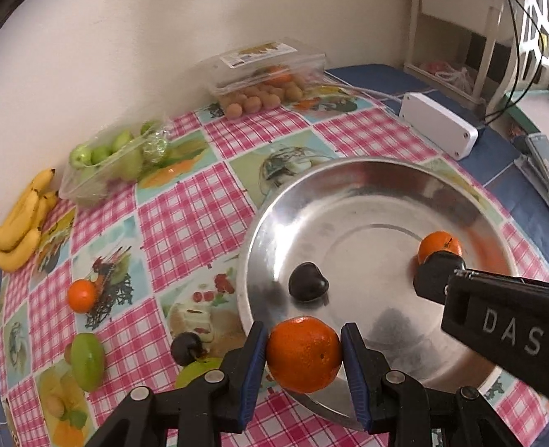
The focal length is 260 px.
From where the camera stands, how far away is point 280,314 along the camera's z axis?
0.598ft

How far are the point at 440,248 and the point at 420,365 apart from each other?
0.301 feet

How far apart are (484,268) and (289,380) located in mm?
201

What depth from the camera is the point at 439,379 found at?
13.1 cm

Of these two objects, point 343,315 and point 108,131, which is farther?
point 108,131

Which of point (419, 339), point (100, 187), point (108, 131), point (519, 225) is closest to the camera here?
point (419, 339)

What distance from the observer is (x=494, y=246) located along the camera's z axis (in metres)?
0.16

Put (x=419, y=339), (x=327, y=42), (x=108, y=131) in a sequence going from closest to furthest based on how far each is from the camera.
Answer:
(x=419, y=339) < (x=108, y=131) < (x=327, y=42)

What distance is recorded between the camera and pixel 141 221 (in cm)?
27.3

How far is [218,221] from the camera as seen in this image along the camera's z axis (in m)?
0.25

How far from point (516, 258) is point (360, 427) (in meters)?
0.23

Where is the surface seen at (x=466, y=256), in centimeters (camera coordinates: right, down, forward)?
(17.7, 2.5, 18.5)

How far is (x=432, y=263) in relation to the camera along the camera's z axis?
12.0 cm

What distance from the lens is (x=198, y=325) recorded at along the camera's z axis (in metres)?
0.19

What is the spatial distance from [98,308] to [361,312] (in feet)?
0.86

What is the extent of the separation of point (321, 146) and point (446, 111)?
0.19 meters

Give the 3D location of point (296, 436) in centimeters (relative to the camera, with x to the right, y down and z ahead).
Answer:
(1.1, 14.6, 13.0)

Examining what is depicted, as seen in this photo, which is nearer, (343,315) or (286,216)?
(343,315)

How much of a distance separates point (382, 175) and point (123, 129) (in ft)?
1.31

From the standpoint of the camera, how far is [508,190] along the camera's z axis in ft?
0.75

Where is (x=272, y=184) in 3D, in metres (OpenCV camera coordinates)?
(-0.002, -0.041, 0.270)

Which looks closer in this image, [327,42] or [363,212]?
[363,212]

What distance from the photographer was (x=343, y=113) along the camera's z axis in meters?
0.34
